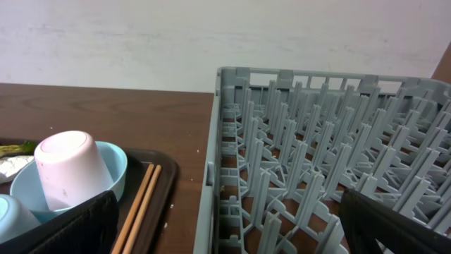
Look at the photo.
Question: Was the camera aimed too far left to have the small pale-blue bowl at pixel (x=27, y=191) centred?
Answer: No.

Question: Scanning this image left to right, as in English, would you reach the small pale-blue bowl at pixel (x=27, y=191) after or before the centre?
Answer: Before.

